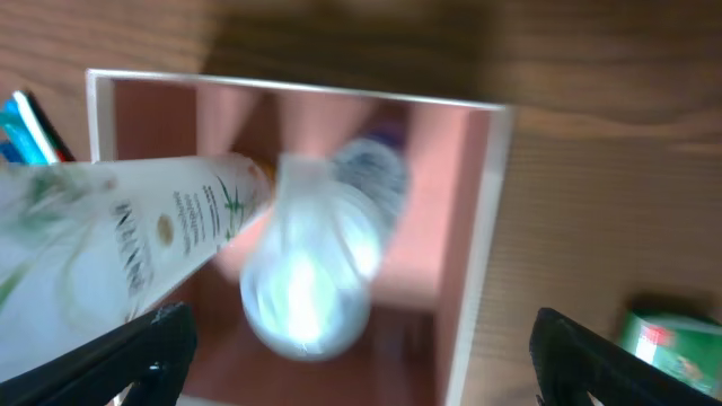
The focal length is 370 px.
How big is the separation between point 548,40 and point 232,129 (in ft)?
0.719

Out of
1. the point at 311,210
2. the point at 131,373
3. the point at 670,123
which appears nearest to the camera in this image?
the point at 131,373

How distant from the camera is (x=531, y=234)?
0.844 feet

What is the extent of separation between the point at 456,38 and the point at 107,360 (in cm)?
24.2

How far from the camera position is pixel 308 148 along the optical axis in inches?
10.26

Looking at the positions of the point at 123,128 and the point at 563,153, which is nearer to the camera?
the point at 123,128

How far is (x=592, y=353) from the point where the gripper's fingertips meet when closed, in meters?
0.052

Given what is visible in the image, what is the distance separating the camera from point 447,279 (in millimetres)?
240

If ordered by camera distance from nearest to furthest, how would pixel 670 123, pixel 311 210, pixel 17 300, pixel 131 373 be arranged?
pixel 131 373, pixel 17 300, pixel 311 210, pixel 670 123

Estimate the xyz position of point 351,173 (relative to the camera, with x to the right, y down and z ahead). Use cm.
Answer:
(-0.3, -1.2, 15.2)

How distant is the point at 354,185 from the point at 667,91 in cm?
22.0

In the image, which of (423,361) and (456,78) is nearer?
(456,78)

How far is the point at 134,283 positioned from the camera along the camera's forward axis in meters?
0.130

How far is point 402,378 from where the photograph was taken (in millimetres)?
265

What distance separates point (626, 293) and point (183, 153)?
329 mm

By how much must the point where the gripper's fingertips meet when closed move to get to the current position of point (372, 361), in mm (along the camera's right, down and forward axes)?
(12, 89, 188)

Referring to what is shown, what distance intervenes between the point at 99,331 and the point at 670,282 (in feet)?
1.091

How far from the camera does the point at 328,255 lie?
5.24 inches

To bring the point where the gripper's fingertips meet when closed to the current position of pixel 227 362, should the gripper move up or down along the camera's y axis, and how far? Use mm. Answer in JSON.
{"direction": "down", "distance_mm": 81}

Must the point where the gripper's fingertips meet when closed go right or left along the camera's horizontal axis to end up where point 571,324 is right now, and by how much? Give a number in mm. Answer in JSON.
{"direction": "right", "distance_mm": 48}

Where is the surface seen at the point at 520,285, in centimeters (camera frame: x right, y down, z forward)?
(11.9, 6.2, 26.7)

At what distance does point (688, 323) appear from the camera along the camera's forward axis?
240 mm

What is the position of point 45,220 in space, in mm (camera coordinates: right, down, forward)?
(-89, 5, 103)

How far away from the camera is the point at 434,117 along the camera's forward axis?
24.6cm

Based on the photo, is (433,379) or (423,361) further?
(423,361)

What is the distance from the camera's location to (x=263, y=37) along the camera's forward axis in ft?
0.814

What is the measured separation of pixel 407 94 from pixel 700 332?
24.2cm
